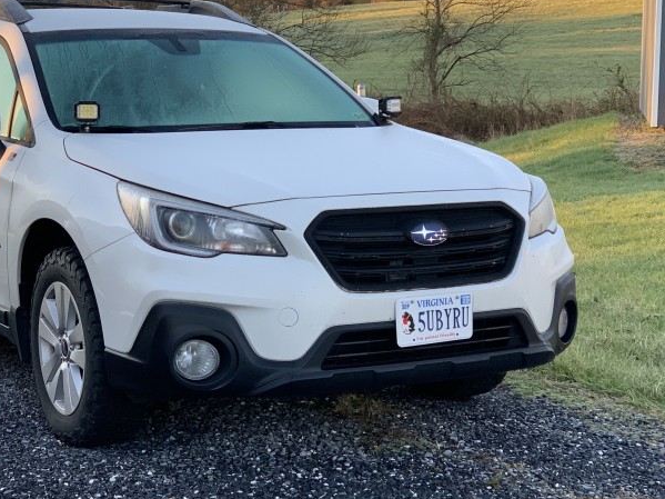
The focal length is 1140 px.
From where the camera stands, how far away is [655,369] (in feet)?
20.1

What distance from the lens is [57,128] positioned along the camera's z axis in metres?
4.78

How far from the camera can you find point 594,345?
22.2 ft

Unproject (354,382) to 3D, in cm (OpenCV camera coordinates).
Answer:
(8, 48, 415)

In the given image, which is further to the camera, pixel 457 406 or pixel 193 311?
pixel 457 406

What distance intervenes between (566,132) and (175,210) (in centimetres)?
2025

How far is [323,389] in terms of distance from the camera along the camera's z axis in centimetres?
412

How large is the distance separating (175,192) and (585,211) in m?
10.0

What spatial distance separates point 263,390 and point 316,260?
50 centimetres

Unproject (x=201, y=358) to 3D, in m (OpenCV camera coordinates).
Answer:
(-0.47, 0.39, 4.05)

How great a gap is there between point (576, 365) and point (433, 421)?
135 centimetres

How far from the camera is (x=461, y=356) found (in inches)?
171

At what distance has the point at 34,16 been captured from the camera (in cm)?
544

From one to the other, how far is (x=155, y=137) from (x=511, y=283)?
5.20 feet

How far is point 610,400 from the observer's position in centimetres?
562

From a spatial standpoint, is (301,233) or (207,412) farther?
(207,412)

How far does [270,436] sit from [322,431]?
0.23 meters

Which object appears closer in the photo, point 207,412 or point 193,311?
point 193,311

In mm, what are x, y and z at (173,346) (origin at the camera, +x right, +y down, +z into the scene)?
(-561, 342, 3995)

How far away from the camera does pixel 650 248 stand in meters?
10.5

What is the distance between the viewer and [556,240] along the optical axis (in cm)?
479
